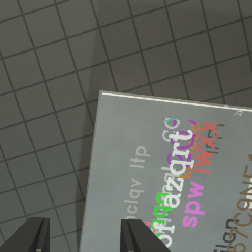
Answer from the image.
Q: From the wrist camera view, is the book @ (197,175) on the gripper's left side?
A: No
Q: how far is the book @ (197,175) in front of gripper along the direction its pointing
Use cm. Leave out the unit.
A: 9.1
